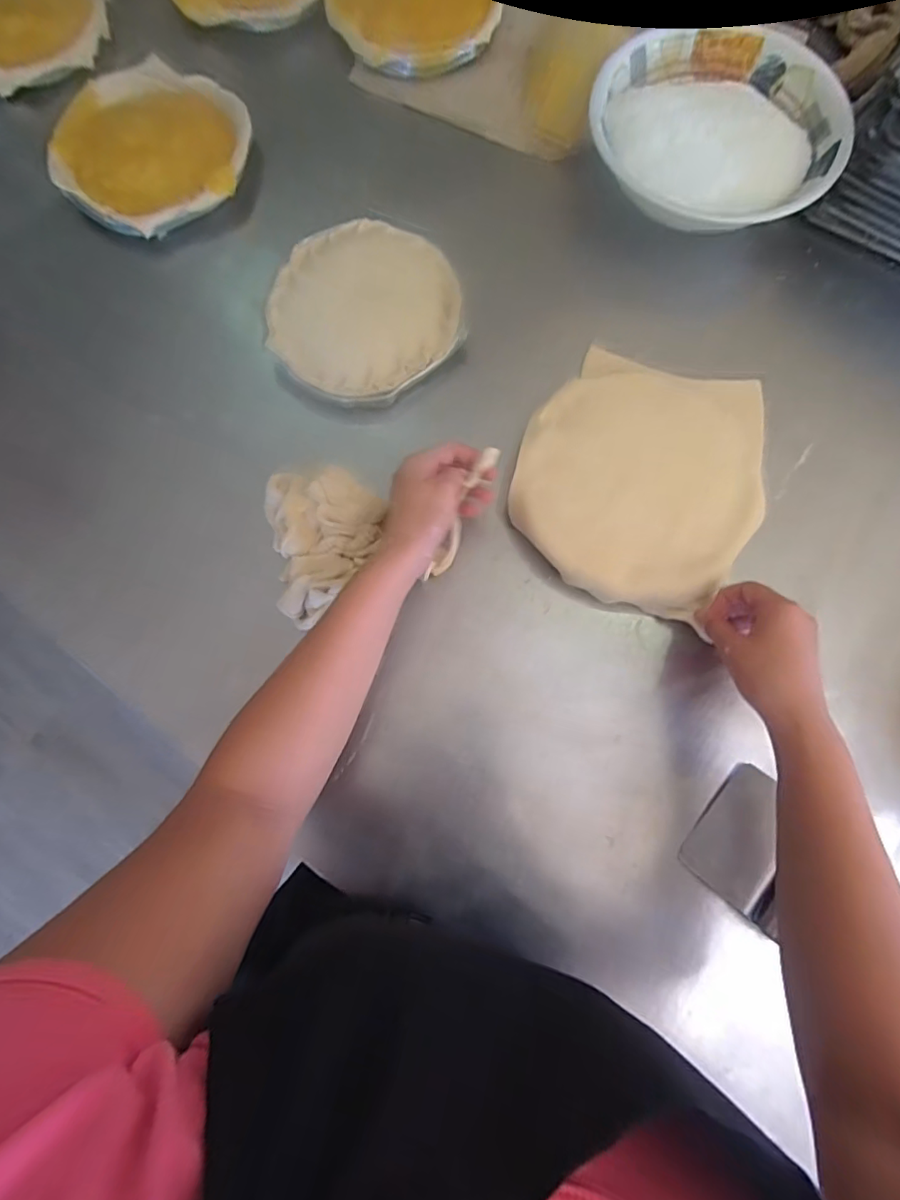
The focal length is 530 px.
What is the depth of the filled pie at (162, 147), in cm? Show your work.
Endpoints: (63, 112), (237, 187)
Real size ≈ 20.0 cm
Size in pixels = √((237 - 63)² + (187 - 112)²) = 189 px
Distance = focal length · real size / size in pixels = 530 · 20.0 / 189 = 56.1 cm
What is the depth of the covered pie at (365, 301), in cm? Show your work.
Endpoints: (264, 312), (465, 312)
Real size ≈ 19.5 cm
Size in pixels = 465 - 264 = 201 px
Distance = focal length · real size / size in pixels = 530 · 19.5 / 201 = 51.4 cm
